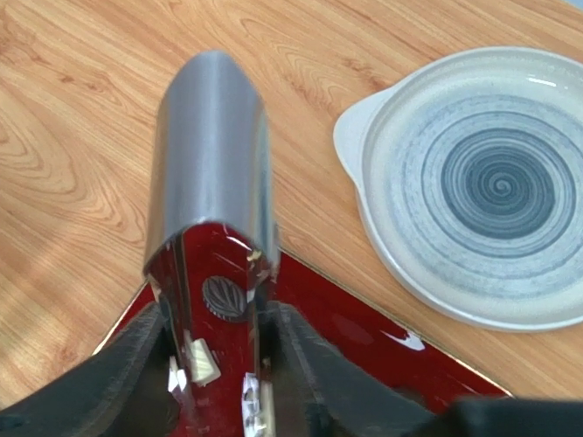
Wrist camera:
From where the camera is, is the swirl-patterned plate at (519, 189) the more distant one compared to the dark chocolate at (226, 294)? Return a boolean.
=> true
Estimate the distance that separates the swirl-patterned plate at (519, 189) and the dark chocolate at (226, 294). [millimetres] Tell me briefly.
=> roughly 307 millimeters
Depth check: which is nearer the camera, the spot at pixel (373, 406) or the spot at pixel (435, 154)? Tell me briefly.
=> Going with the spot at pixel (373, 406).
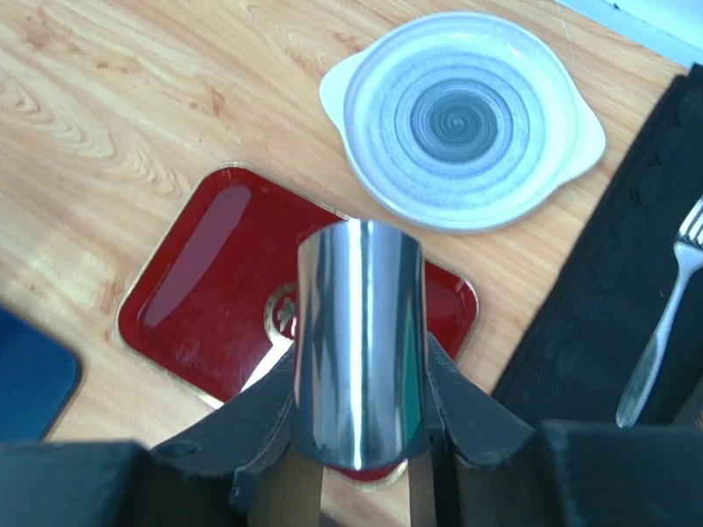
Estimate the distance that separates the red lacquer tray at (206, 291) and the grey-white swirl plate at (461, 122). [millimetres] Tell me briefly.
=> roughly 243 millimeters
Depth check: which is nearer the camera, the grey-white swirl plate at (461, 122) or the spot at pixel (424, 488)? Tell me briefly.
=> Going with the spot at pixel (424, 488).
